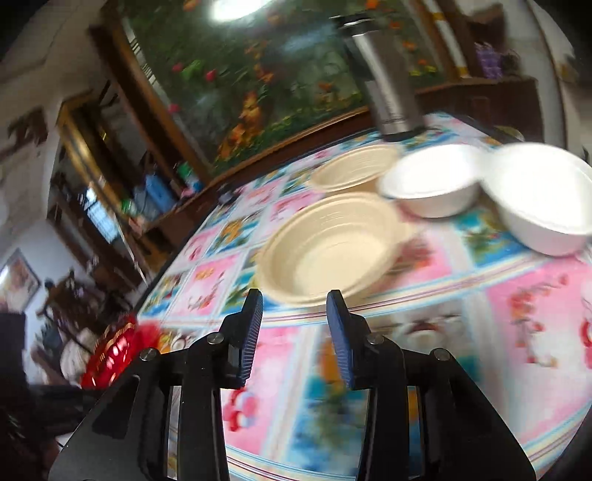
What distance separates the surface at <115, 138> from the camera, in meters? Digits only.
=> 1.71
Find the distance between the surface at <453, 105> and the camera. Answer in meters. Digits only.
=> 0.90
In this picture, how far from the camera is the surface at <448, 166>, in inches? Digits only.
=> 9
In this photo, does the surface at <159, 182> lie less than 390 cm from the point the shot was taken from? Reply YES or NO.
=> YES.
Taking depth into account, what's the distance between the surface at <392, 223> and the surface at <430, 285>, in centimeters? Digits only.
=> 6
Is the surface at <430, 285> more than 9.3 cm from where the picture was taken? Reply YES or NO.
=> YES.
